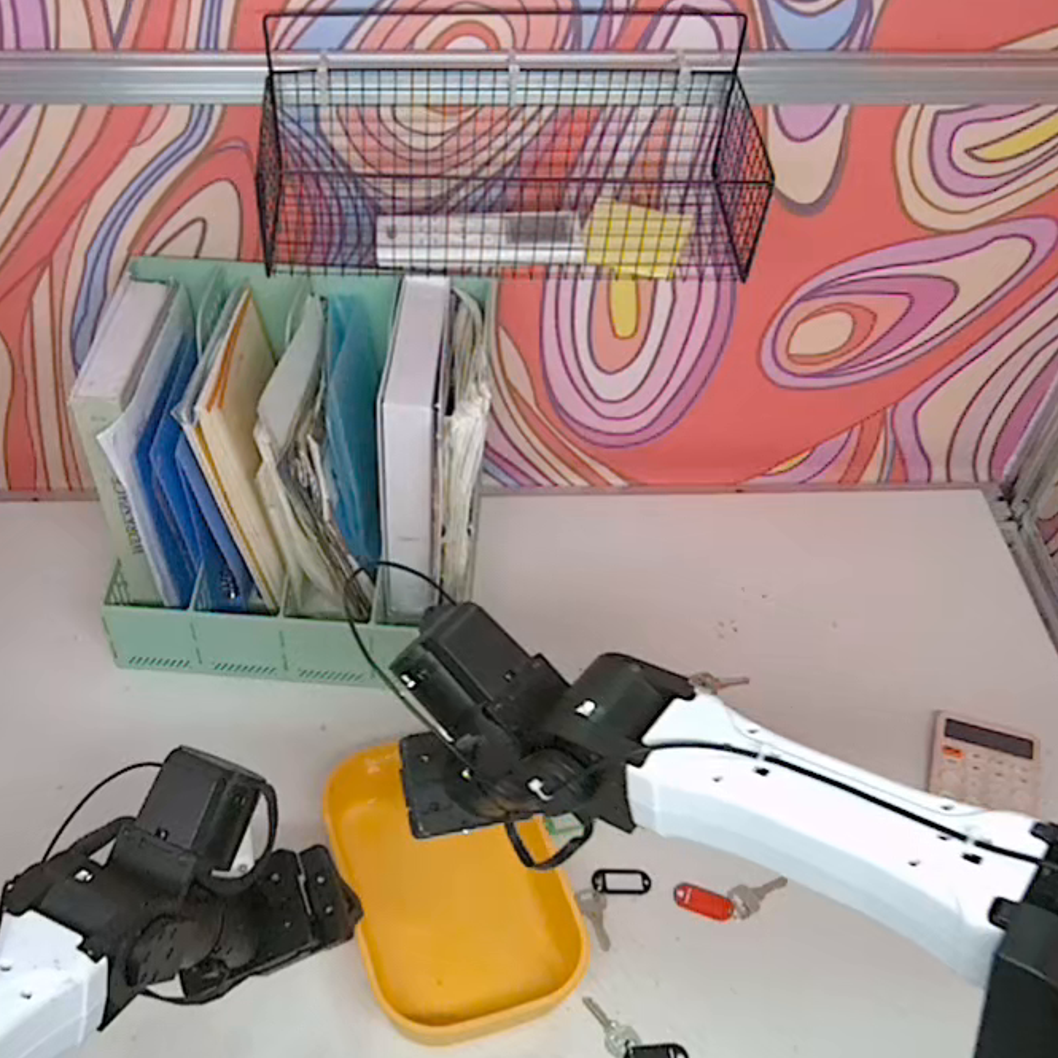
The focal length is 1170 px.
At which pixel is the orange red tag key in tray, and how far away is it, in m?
(718, 909), 0.929 m
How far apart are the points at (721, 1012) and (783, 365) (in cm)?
62.6
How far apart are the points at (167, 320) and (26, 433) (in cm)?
28.4
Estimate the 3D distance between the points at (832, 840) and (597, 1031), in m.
0.423
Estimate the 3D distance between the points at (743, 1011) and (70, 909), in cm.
54.2
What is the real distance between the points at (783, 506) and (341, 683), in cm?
53.8
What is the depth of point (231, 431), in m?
0.953
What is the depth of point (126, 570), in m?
1.059
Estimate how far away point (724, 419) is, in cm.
120.3
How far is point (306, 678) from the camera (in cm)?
107.3
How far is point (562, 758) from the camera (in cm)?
59.0
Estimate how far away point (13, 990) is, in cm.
53.5
